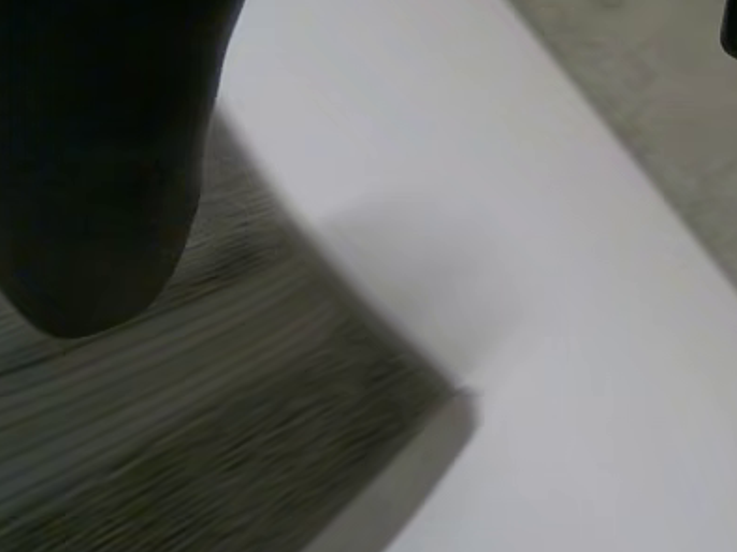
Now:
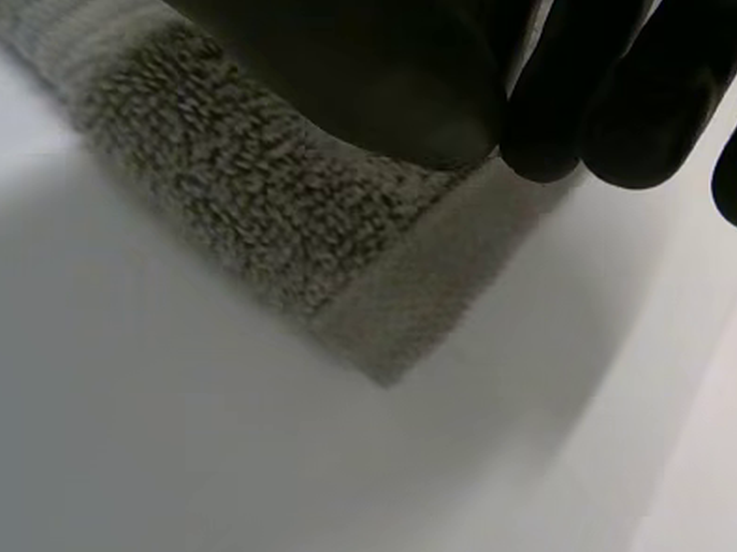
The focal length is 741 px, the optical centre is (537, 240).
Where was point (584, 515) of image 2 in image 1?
out of view
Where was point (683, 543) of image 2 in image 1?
out of view
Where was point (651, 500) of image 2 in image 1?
out of view
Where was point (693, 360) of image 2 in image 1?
out of view
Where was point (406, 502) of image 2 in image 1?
out of view
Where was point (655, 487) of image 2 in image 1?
out of view
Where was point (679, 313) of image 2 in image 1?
out of view
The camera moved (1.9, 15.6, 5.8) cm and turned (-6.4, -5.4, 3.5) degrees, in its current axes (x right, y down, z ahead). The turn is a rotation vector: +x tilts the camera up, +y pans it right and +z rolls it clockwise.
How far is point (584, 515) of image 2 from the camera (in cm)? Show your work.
Same point in image 1: out of view, so can't triangulate
Depth ~ 15.7 cm
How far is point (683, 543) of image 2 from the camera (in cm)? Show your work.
Same point in image 1: out of view, so can't triangulate
Depth ~ 17.3 cm
